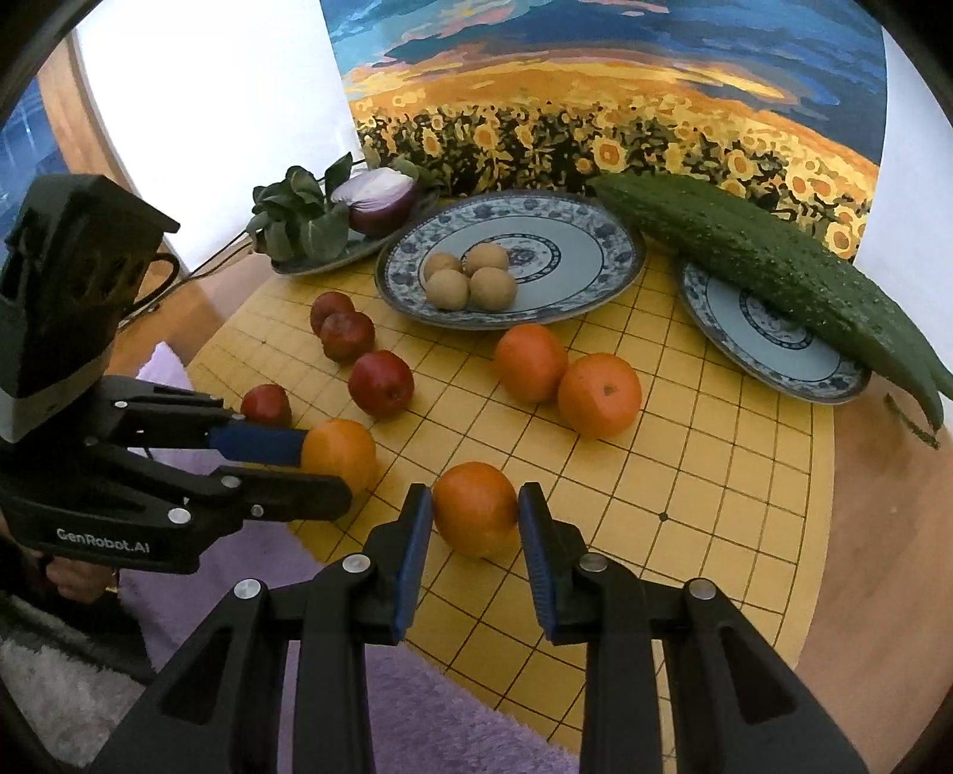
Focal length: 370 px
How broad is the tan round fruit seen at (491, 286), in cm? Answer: 2.4
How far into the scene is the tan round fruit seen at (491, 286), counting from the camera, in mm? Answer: 182
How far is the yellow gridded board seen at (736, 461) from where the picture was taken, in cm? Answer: 13.1
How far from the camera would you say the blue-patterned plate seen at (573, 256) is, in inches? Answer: 8.7
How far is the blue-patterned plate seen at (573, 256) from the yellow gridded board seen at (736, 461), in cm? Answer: 15.8
